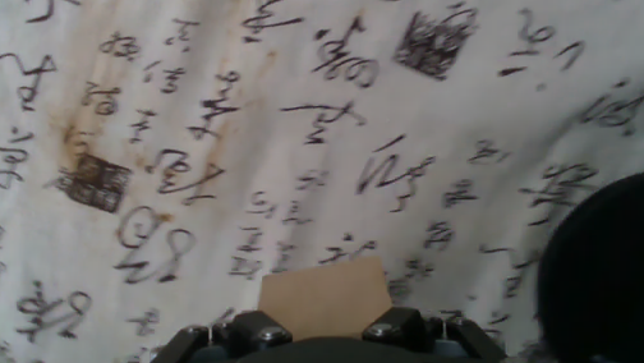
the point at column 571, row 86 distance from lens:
12.3 inches.
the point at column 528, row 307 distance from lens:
13.5 inches.
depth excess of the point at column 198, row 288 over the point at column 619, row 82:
2.2 inches.
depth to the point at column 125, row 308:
14.5 inches.
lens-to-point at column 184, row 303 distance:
14.5 inches.
